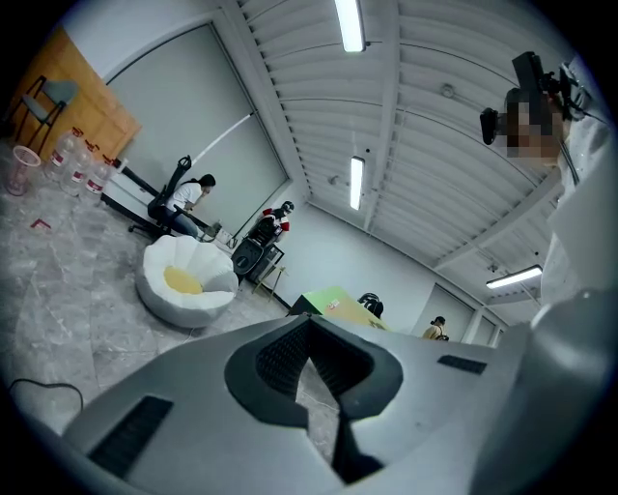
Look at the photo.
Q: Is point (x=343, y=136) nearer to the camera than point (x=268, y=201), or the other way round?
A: Point (x=343, y=136).
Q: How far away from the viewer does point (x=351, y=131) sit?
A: 162 centimeters.
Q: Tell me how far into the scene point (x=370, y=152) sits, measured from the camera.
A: 171 centimeters.
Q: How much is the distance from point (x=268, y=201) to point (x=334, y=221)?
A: 165 centimeters.
